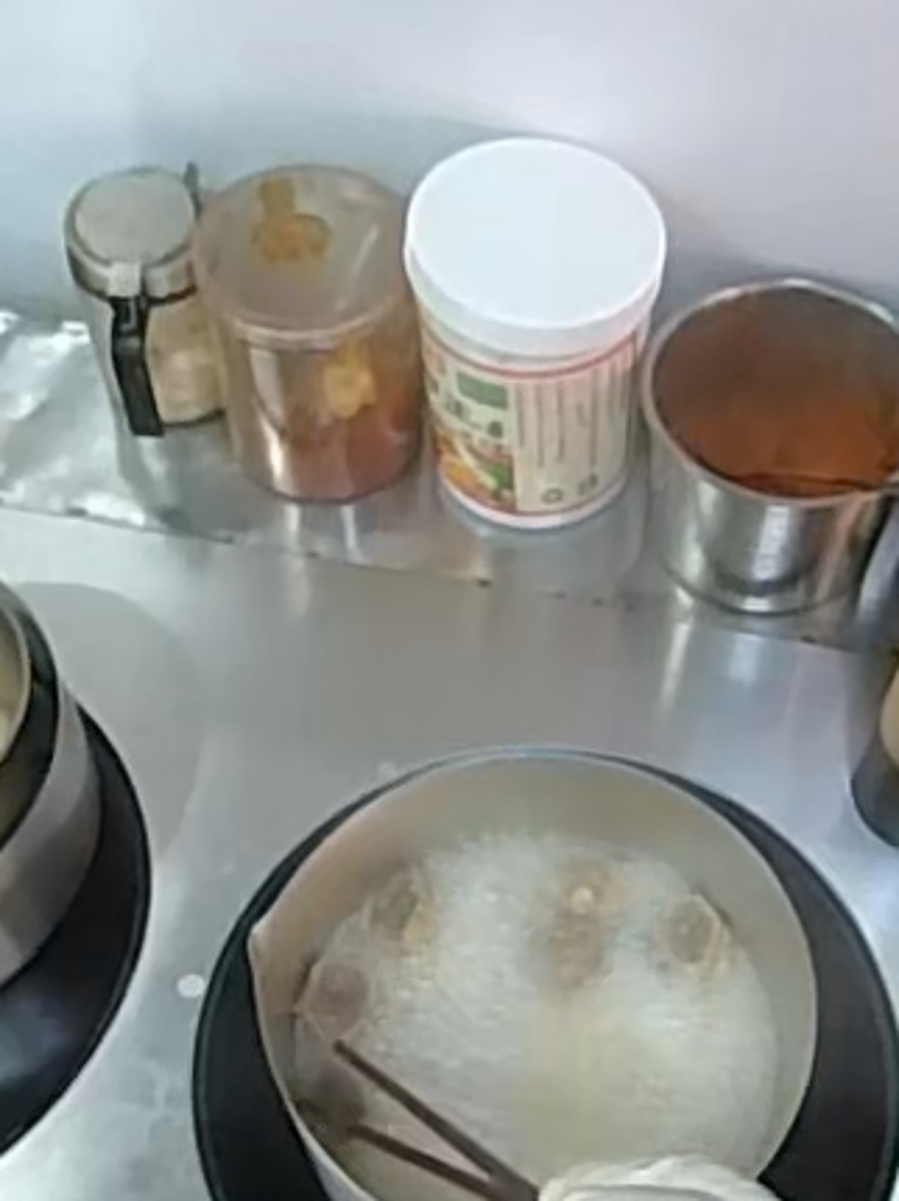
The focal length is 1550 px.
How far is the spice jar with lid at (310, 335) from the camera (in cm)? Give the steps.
Endpoints: (295, 165), (338, 504)
Real size ≈ 17.3 cm
Apparent size = sqrt((338 - 295)^2 + (504 - 165)^2) = 342 px
Distance = focal length * real size / apparent size = 1550 * 17.3 / 342 = 78.4 cm
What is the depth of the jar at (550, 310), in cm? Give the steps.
Endpoints: (532, 136), (532, 533)
Real size ≈ 19.3 cm
Apparent size = 533 - 136 = 397 px
Distance = focal length * real size / apparent size = 1550 * 19.3 / 397 = 75.4 cm
